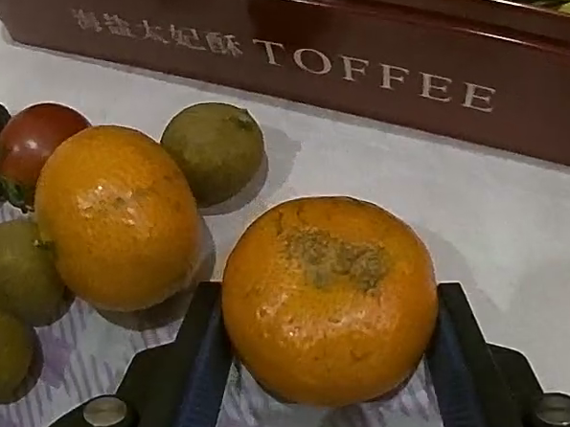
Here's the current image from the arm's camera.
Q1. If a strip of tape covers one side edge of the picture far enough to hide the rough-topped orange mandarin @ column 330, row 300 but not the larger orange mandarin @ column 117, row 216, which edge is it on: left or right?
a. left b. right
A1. b. right

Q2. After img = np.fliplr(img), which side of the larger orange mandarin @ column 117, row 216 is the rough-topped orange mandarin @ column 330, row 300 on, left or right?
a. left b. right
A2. a. left

